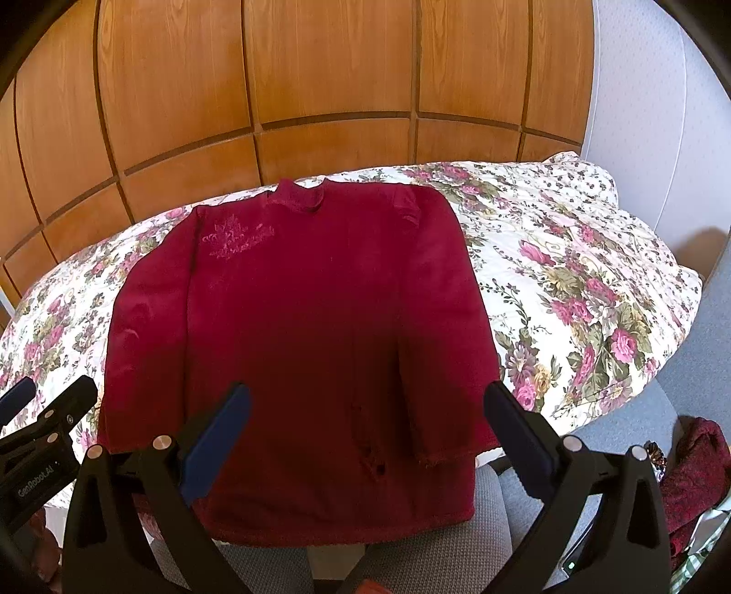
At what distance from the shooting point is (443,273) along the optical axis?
0.295m

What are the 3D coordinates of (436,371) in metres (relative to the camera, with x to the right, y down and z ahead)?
(0.062, 0.053, 0.228)

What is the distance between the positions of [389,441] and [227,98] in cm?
68.2

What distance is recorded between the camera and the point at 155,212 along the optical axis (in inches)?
21.73

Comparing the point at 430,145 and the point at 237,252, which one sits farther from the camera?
the point at 430,145

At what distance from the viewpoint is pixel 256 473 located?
0.564ft

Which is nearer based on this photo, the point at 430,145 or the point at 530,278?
the point at 530,278

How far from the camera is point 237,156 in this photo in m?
0.539

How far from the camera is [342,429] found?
200 millimetres

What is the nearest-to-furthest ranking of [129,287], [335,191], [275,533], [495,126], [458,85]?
[275,533]
[129,287]
[335,191]
[458,85]
[495,126]

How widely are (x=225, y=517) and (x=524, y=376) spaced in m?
0.293

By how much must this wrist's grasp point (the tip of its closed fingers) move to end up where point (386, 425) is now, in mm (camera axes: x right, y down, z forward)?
(17, 53, 75)

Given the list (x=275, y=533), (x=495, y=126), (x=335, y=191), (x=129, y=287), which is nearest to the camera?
(x=275, y=533)

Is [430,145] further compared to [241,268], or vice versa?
[430,145]

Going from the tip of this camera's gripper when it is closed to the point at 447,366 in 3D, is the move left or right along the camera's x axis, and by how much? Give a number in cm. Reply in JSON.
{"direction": "right", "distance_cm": 7.2}

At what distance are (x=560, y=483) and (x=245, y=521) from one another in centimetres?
19.9

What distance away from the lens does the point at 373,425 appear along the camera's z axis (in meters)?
0.204

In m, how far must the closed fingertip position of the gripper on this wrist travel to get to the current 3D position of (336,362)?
0.111

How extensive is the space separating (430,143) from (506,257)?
45.5 centimetres

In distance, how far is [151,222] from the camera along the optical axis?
0.496 m

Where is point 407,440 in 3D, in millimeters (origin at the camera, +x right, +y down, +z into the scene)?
(34, 102, 200)

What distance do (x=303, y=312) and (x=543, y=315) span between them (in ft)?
0.887

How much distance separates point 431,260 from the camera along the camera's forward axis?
0.305 m

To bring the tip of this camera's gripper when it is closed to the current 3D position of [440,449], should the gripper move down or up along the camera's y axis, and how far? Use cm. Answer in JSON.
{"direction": "down", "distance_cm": 7.1}

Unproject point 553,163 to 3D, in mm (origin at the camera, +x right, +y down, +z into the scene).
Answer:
(630, -481, 682)

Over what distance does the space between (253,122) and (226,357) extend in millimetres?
541

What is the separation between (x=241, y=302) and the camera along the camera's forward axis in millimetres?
283
